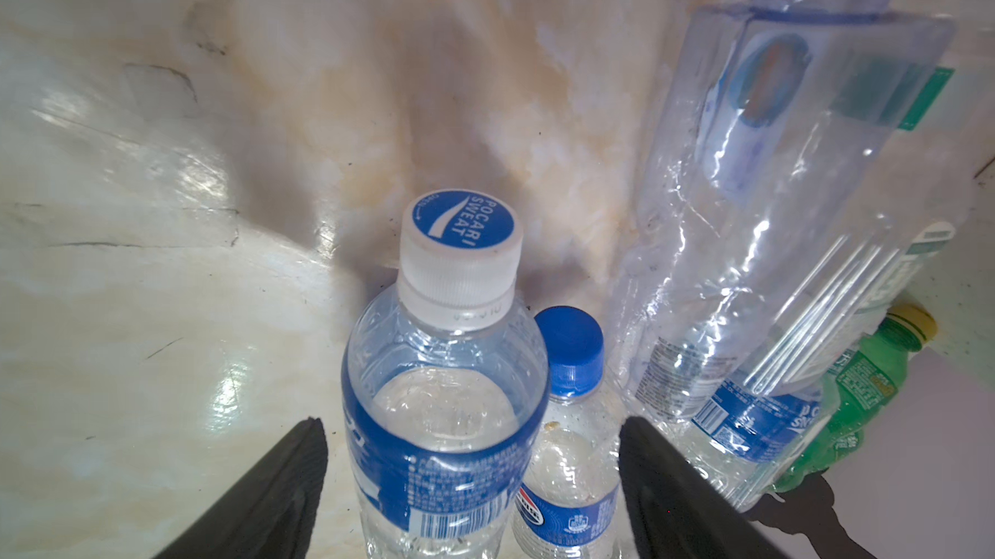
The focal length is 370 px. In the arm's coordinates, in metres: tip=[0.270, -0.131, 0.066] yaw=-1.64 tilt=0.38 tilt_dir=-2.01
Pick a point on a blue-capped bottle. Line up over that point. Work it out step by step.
Blue-capped bottle: pixel (564, 531)
Spot straight below the gripper: (465, 445)
Gap right in the image ≈ 0.051 m
Gap up in the image ≈ -0.115 m
Image right, in the arm's axes = (cos(yaw), sin(yaw)) = (cos(-1.64), sin(-1.64)) = (-0.069, -0.998)
Image up, in the arm's axes = (-sin(yaw), cos(yaw)) = (0.998, -0.069)
Move = gap right · image right + gap up · image up = 0.051 · (-0.069, -0.998) + (-0.115) · (0.998, -0.069) = (-0.118, -0.043) m
Goal = tip + move = (0.270, -0.131) + (-0.118, -0.043) = (0.152, -0.174) m
Distance to move = √((-0.118)² + (-0.043)²) = 0.126 m
Already lined up (within 0.02 m)? 0.126 ≥ 0.02, so no
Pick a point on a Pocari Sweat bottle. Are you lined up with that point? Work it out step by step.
Pocari Sweat bottle: pixel (446, 358)
Spot straight below the gripper: (465, 445)
Gap right in the image ≈ 0.000 m
Gap up in the image ≈ 0.016 m
Image right, in the arm's axes = (cos(yaw), sin(yaw)) = (cos(-1.64), sin(-1.64)) = (-0.069, -0.998)
Image up, in the arm's axes = (-sin(yaw), cos(yaw)) = (0.998, -0.069)
Move = gap right · image right + gap up · image up = 0.000 · (-0.069, -0.998) + 0.016 · (0.998, -0.069) = (0.016, -0.001) m
Goal = tip + move = (0.270, -0.131) + (0.016, -0.001) = (0.286, -0.132) m
Distance to move = √(0.016² + (-0.001)²) = 0.016 m
Lined up (within 0.02 m)? 0.016 < 0.02, so yes
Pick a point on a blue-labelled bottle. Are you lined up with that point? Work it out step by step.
Blue-labelled bottle: pixel (804, 70)
Spot straight below the gripper: (465, 445)
Gap right in the image ≈ 0.090 m
Gap up in the image ≈ 0.074 m
Image right, in the arm's axes = (cos(yaw), sin(yaw)) = (cos(-1.64), sin(-1.64)) = (-0.069, -0.998)
Image up, in the arm's axes = (-sin(yaw), cos(yaw)) = (0.998, -0.069)
Move = gap right · image right + gap up · image up = 0.090 · (-0.069, -0.998) + 0.074 · (0.998, -0.069) = (0.068, -0.095) m
Goal = tip + move = (0.270, -0.131) + (0.068, -0.095) = (0.338, -0.226) m
Distance to move = √(0.068² + (-0.095)²) = 0.117 m
Lined up (within 0.02 m)? 0.117 ≥ 0.02, so no
